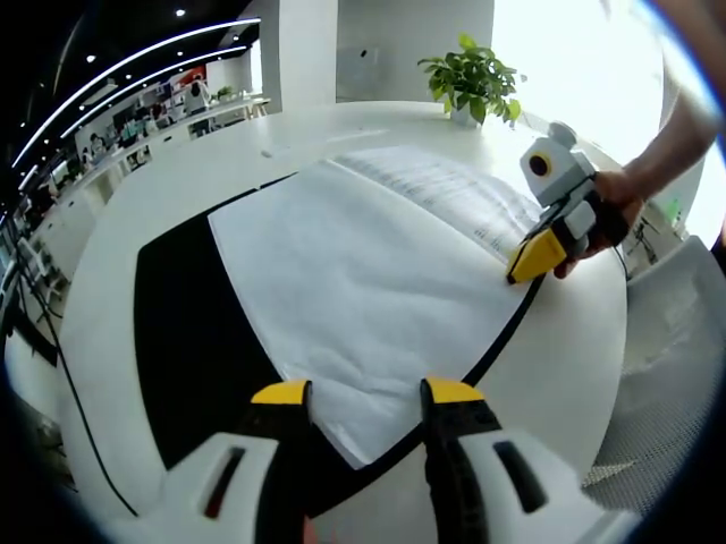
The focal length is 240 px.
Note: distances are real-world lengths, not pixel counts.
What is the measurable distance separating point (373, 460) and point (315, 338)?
8.1 centimetres

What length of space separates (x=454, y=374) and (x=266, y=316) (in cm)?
12.6

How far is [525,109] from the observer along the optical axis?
58.84 inches

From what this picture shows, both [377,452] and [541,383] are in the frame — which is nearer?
[377,452]

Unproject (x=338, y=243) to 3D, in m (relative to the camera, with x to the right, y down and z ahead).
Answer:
(-0.023, -0.024, 0.199)

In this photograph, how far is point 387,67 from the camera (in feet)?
7.08

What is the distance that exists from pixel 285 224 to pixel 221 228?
7.7cm

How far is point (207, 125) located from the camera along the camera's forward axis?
2.83m

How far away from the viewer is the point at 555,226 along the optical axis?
13.7 centimetres

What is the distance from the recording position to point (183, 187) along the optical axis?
31.3cm

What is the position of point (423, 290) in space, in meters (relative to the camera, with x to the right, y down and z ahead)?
(0.041, 0.013, 0.166)

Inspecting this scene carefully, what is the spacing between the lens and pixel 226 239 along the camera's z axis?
20.8 centimetres

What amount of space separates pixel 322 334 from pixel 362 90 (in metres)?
3.53

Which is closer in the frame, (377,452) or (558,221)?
(377,452)

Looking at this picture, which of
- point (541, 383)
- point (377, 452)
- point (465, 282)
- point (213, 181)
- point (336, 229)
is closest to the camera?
point (377, 452)

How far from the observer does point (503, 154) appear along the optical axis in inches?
18.37

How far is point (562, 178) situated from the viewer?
161mm

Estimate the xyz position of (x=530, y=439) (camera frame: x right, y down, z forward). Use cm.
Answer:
(4.9, 5.0, 4.5)

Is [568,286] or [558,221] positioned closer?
[558,221]

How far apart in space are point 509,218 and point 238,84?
6481mm

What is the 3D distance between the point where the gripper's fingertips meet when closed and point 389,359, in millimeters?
21

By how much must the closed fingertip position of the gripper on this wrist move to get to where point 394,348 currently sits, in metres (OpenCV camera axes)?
(0.013, -0.013, 0.022)

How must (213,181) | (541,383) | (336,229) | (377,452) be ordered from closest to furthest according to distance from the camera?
(377,452)
(541,383)
(336,229)
(213,181)

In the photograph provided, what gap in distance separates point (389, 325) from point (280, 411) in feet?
0.29

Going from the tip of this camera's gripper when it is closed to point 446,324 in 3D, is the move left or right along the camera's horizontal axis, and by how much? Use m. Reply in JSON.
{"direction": "right", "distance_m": 0.049}

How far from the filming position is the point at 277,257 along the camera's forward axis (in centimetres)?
18.9

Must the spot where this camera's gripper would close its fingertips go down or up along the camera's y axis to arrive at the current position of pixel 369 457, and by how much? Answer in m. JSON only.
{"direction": "down", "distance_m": 0.035}
